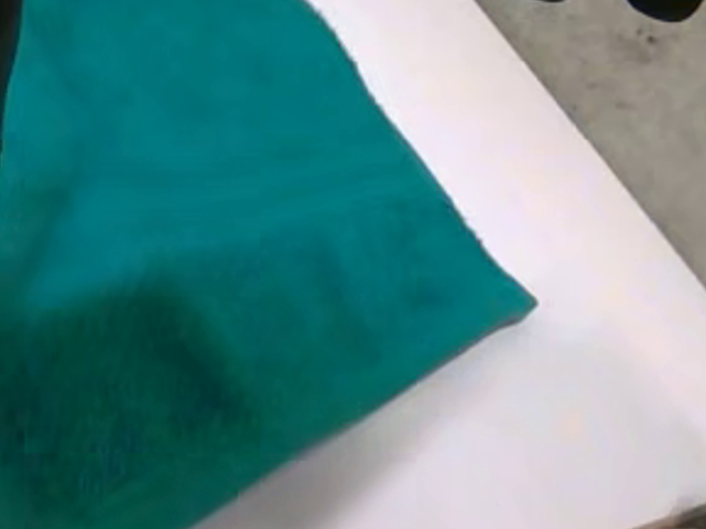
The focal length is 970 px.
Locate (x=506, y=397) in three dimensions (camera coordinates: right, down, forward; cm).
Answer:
(6.3, 5.4, 39.2)

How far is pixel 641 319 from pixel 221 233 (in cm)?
29.7

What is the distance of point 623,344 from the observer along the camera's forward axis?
0.499m

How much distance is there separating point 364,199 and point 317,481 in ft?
0.460

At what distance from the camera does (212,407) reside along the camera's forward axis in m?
0.283

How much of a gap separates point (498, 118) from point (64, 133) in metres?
0.322

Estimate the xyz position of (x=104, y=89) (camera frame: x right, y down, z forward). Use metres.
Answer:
(-0.086, -0.061, 0.339)

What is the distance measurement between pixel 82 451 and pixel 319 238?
142 mm

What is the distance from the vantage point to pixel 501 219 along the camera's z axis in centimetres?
49.1

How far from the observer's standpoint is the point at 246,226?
338 millimetres

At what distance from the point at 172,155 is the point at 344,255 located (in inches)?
2.93

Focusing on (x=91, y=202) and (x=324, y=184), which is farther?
(x=324, y=184)

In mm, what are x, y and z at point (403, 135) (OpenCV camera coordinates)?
(25, -62, 464)

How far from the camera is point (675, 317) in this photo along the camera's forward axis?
57.7cm

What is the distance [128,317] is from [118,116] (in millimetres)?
86

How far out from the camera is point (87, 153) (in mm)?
314

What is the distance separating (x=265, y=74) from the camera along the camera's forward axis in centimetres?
41.2

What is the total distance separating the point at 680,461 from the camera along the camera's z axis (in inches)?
18.13

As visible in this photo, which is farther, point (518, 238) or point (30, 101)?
point (518, 238)

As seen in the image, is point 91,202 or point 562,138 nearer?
point 91,202

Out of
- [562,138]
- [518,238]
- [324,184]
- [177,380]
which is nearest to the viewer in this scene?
[177,380]

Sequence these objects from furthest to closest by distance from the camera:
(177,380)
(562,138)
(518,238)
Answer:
(562,138) > (518,238) > (177,380)

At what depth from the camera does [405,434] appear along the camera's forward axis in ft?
1.100
